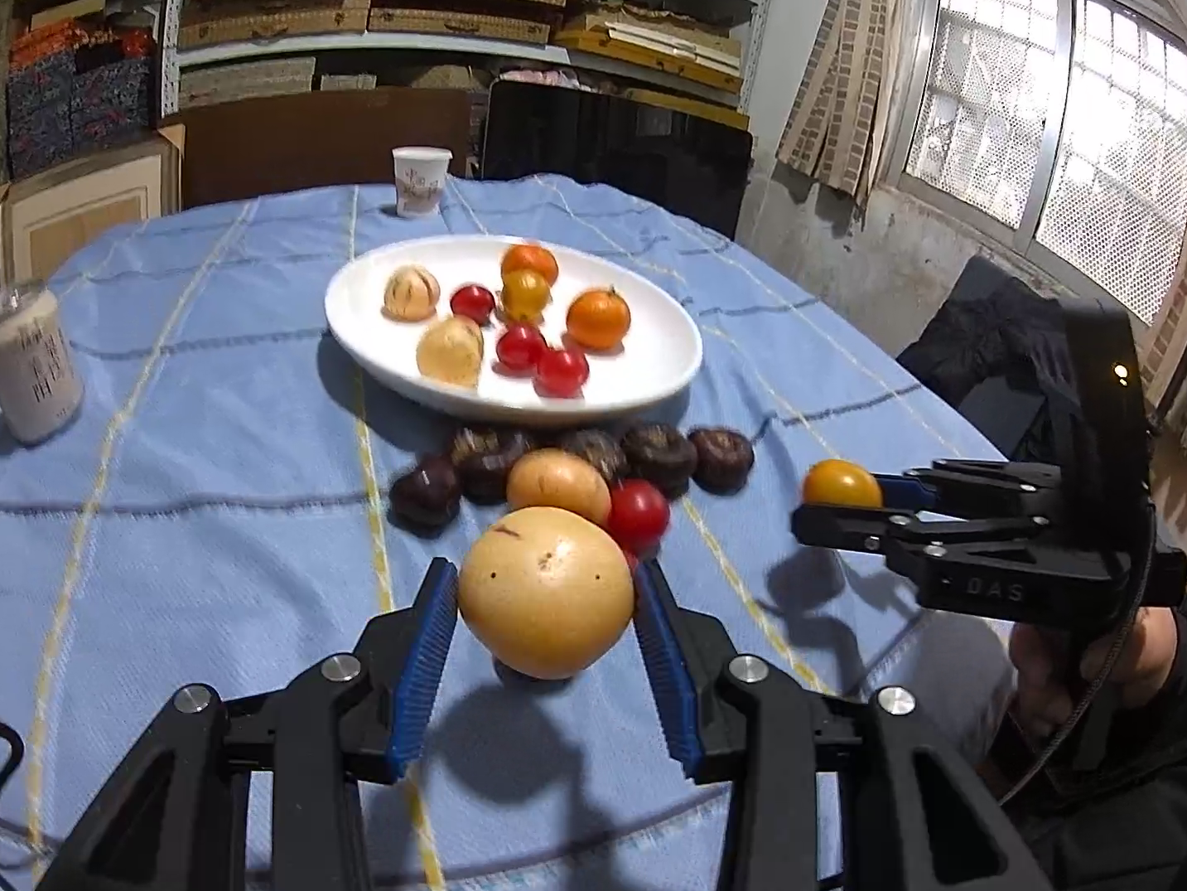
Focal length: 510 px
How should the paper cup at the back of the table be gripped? Lightly by its sides, without crushing it.
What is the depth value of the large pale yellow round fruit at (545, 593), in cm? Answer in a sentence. It's roughly 10.6 cm from the lens.
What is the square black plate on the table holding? The plate is oval and white; it holds fruit.
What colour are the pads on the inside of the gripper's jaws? The pads on the gripper's jaws are blue.
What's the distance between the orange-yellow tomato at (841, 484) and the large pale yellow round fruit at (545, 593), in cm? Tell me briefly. Looks like 15.1 cm.
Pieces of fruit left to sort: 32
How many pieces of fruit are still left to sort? There are 32 pieces of fruit left to sort.
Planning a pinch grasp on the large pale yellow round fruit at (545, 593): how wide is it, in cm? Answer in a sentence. I'd say 4.0 cm.
